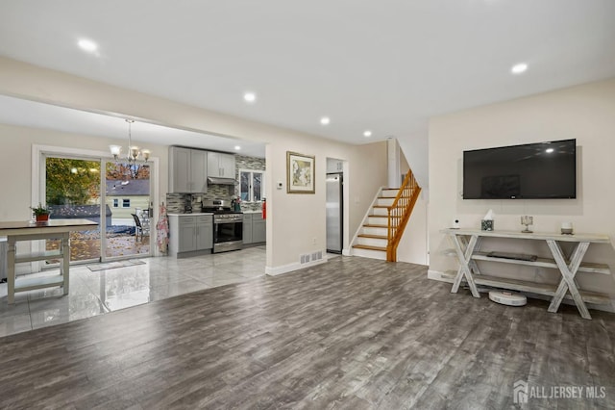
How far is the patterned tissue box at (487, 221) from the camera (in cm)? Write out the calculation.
Edges: (488, 209), (488, 231)
Real size ≈ 28.1 cm
Apparent size = 231 − 209 = 22 px
Focal length ≈ 290 px
Distance = focal length × real size / apparent size = 290 × 28.1 / 22 = 370.4 cm
